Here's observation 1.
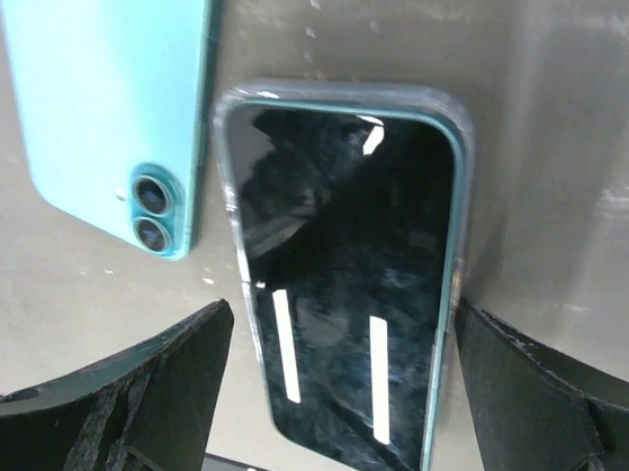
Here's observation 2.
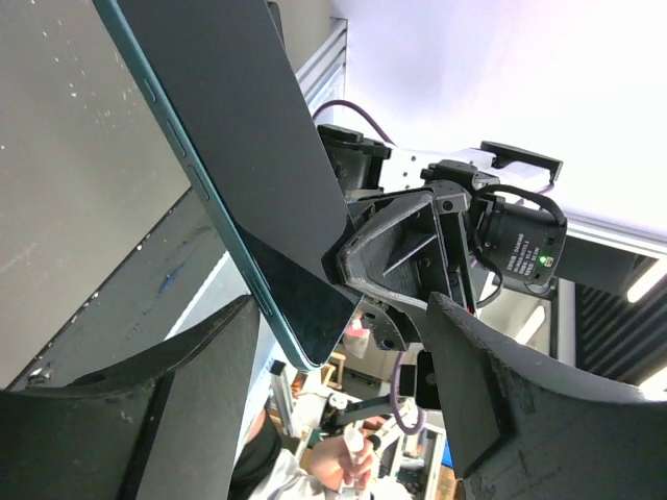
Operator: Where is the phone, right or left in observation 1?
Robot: left
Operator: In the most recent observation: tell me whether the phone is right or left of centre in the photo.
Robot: left
